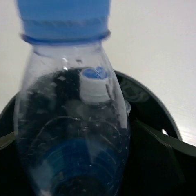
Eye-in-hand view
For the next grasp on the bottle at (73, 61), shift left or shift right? left
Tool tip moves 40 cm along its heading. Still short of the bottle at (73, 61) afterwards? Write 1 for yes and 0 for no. 0
